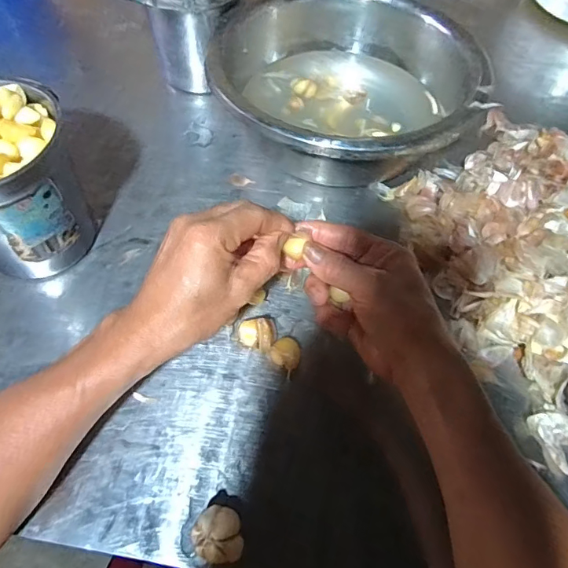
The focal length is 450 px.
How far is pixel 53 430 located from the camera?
296mm

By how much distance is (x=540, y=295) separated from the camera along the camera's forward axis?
0.389m

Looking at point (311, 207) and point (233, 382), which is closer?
point (233, 382)

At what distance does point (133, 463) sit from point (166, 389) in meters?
0.063

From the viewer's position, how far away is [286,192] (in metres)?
0.515

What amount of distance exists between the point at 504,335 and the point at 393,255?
0.456 feet

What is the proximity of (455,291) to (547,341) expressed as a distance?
8.9cm

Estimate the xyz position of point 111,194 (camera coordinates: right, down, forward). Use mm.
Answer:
(-192, -100, 503)

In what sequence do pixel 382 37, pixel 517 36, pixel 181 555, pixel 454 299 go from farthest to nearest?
pixel 517 36
pixel 382 37
pixel 454 299
pixel 181 555

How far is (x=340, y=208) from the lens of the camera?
1.659ft

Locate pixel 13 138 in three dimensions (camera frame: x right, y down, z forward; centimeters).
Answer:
(-22.0, -11.8, 36.8)

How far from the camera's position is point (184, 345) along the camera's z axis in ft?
1.033

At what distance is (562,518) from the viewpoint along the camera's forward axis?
27.3 centimetres

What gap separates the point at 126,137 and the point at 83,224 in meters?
0.165

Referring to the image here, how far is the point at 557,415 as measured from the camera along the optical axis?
0.371m

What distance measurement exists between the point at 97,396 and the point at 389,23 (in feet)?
1.722

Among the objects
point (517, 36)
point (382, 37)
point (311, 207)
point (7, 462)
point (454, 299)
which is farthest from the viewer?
point (517, 36)

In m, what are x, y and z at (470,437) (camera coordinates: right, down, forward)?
(0.122, 0.100, 0.297)

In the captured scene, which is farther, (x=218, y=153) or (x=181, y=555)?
(x=218, y=153)

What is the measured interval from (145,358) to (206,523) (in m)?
0.118

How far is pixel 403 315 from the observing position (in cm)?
31.5

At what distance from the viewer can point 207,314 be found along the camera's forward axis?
313 mm

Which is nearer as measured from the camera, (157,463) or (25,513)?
(25,513)
